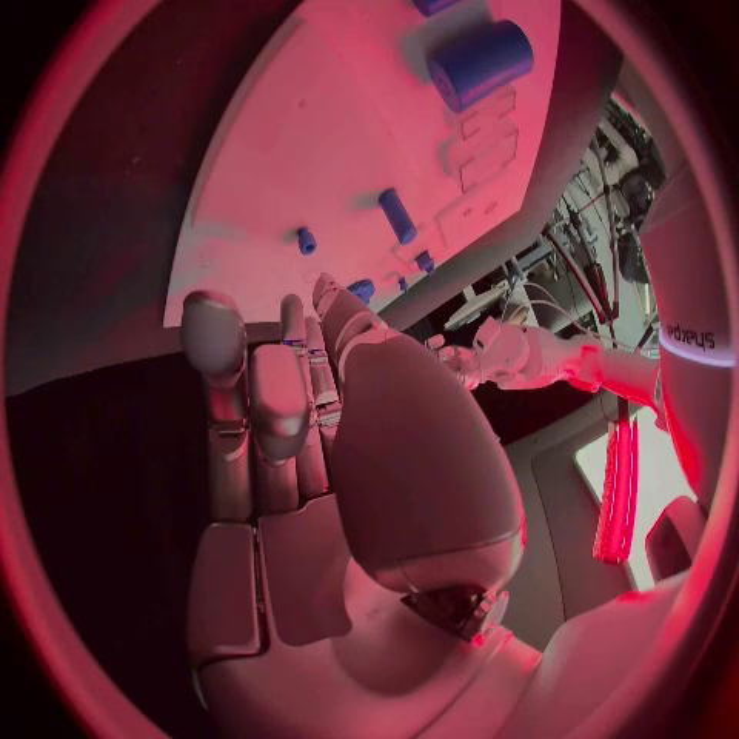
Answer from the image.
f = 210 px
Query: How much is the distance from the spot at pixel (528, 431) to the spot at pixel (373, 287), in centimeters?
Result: ~338.3 cm
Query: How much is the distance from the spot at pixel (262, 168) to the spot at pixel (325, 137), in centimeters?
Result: ~4.0 cm
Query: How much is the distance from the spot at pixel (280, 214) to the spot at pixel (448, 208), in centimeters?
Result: ~20.3 cm
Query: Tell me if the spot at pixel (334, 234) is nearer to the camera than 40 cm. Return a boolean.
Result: True
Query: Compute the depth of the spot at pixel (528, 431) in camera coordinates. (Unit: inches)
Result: ~97.2 in
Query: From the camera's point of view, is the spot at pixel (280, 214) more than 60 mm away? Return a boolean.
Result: True
